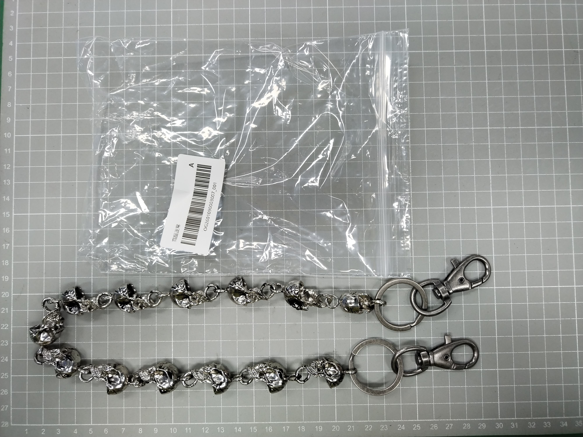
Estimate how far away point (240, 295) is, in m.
0.26
